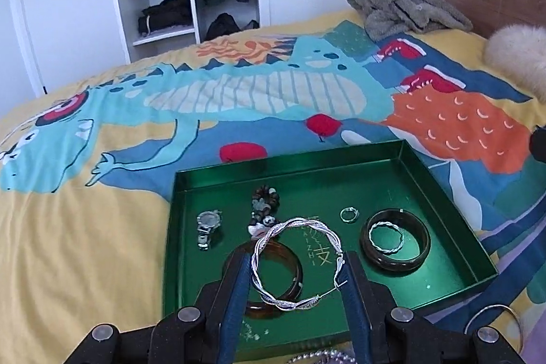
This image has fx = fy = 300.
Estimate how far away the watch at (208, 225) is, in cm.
31.8
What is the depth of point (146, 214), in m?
0.322
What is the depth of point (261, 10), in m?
1.257
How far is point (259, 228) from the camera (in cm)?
29.3
